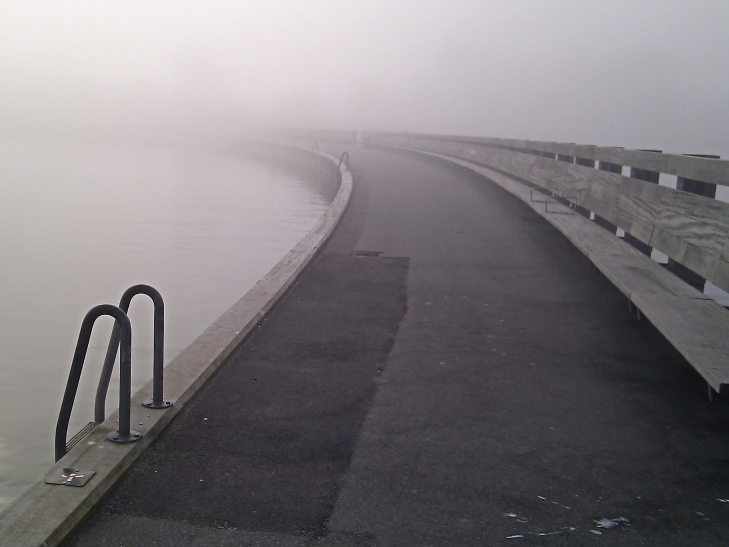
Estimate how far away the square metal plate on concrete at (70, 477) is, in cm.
365.8
